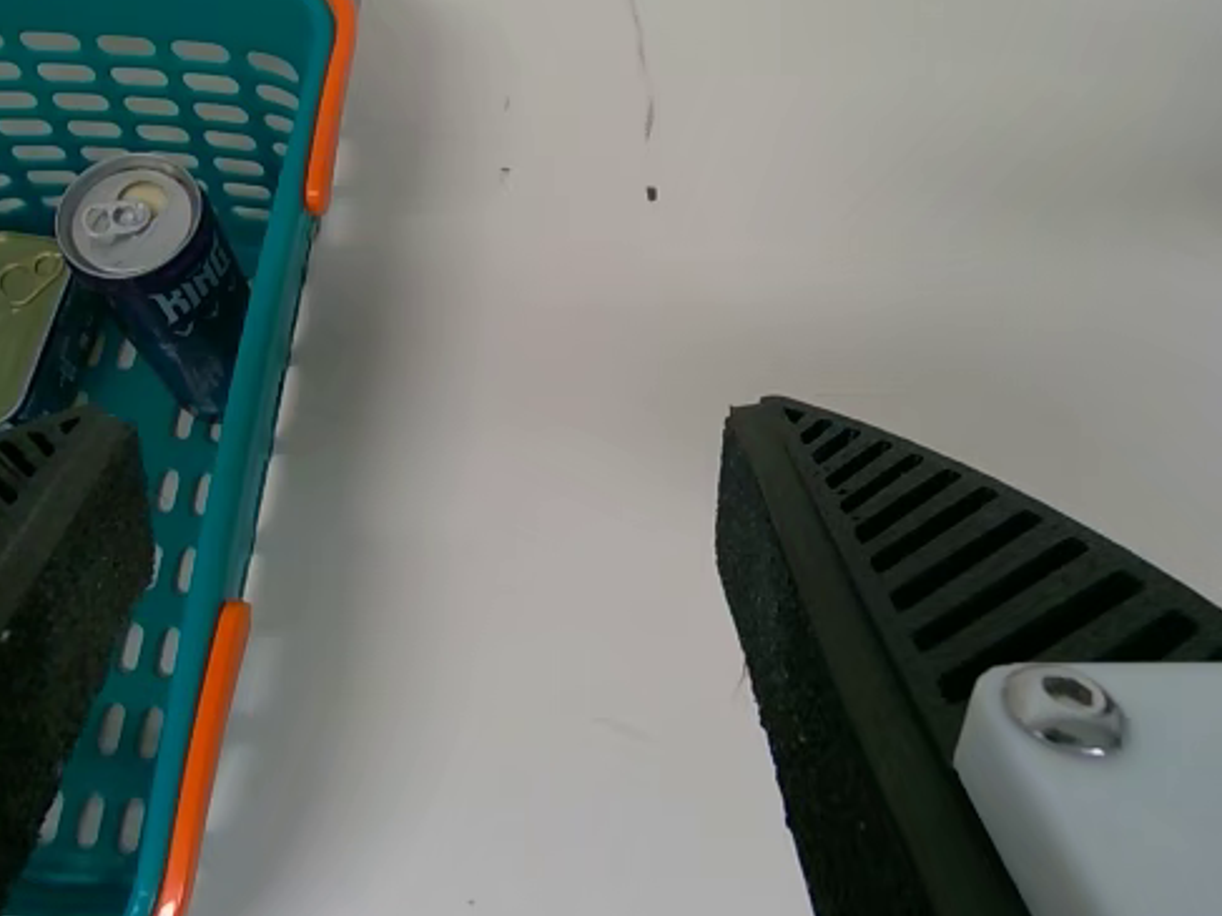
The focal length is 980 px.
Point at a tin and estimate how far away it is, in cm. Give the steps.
Location: (139, 237)
Edge pixels: (121, 320), (221, 237)
Apparent size = √((221 - 121)² + (320 - 237)²) = 130 px
Real size ≈ 5.0 cm
Distance from the camera = focal length × real size / apparent size = 980 × 5.0 / 130 = 37.7 cm
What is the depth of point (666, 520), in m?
0.331
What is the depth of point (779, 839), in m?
0.291
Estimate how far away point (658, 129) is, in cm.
39.7
